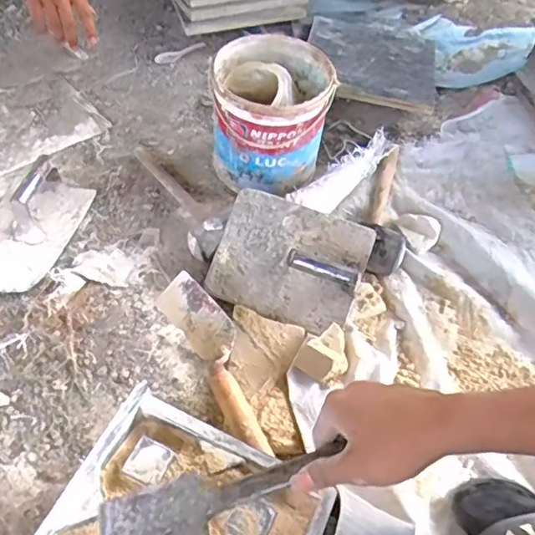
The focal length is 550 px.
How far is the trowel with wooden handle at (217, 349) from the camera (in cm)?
70.5
